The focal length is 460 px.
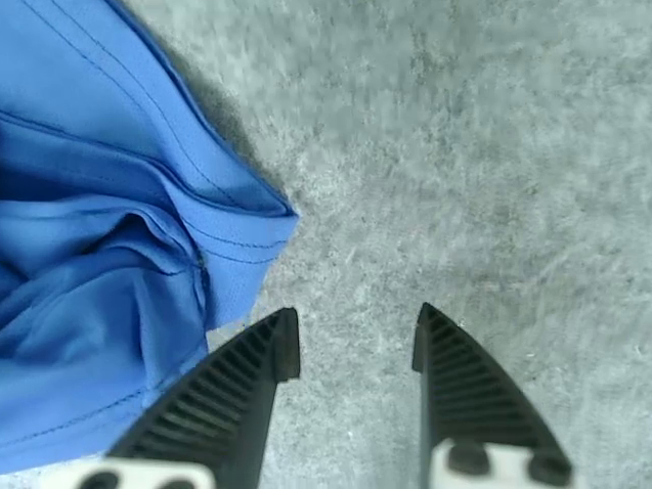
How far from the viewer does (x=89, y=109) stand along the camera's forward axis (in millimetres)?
153

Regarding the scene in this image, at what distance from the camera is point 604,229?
0.182 meters

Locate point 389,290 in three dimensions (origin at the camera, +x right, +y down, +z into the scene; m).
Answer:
(0.026, 0.019, 0.192)

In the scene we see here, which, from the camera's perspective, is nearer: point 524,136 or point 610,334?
point 524,136

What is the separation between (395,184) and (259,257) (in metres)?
0.057

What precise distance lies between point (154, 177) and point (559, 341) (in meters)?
0.181

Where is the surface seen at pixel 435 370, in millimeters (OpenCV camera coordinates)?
(23, 26, 97)

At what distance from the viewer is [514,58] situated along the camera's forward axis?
6.10 inches

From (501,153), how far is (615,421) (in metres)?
0.157

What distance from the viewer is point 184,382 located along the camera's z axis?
98mm

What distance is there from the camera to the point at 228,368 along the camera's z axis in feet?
0.341

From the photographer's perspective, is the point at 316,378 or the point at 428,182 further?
the point at 316,378

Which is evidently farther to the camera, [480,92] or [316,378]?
[316,378]

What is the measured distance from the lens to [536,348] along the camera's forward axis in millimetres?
207

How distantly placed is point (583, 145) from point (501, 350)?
9.3cm

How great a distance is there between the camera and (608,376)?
216mm

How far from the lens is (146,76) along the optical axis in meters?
0.146
